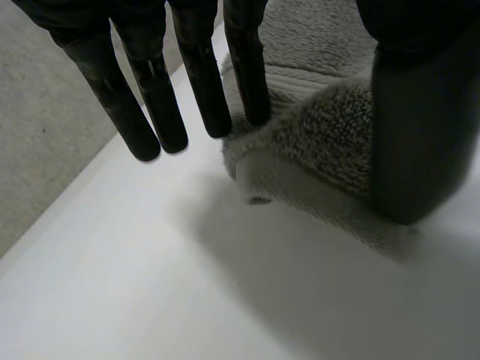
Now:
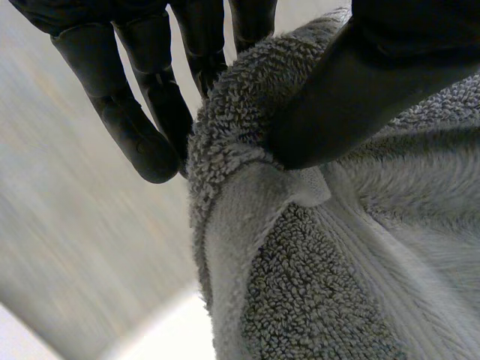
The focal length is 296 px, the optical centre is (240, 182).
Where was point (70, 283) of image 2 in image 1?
out of view
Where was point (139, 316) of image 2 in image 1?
out of view
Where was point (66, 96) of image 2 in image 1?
out of view
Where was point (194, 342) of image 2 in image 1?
[34, 241]
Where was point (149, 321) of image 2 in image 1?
[2, 246]
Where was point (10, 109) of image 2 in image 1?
out of view
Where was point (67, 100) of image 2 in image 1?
out of view
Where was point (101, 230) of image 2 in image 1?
out of view
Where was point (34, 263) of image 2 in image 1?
out of view
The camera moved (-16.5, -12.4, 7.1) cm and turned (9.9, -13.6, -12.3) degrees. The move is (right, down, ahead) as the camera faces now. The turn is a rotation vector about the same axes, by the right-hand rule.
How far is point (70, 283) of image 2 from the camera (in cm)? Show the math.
In image 1: out of view, so can't triangulate
Estimated depth ~ 50.4 cm
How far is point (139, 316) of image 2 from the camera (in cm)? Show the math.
In image 1: out of view, so can't triangulate
Estimated depth ~ 54.4 cm
